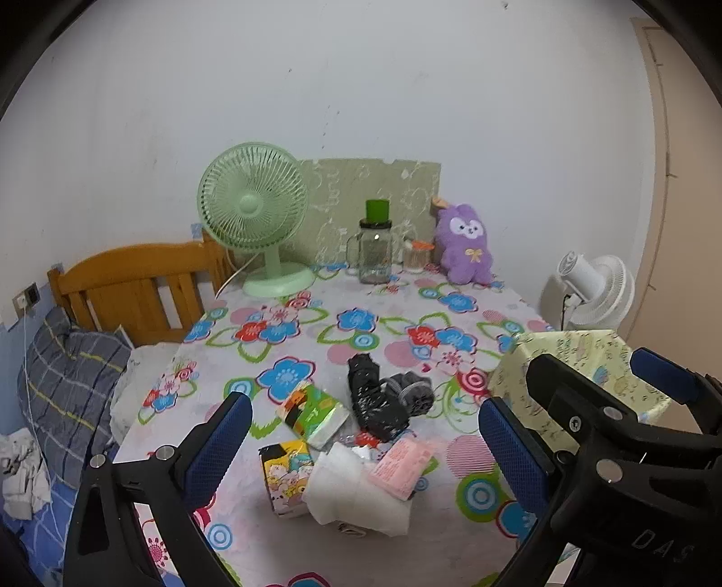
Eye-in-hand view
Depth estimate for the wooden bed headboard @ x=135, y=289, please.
Maybe 670 mm.

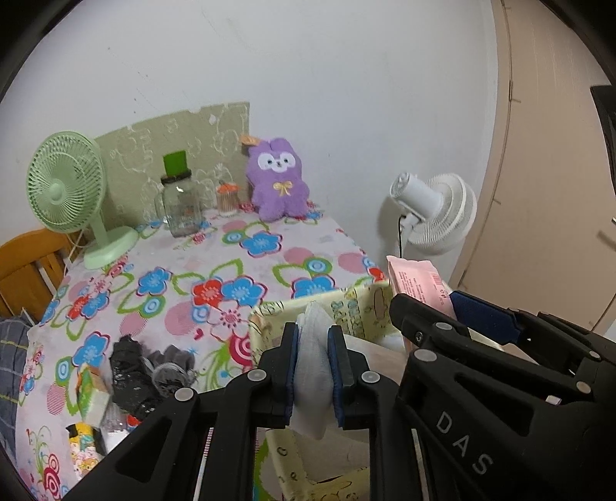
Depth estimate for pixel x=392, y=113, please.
Maybe 604 mm.

